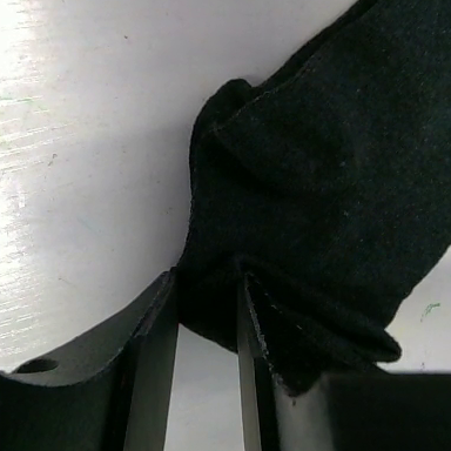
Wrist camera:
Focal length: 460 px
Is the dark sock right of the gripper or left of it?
right
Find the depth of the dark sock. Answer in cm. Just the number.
14.1
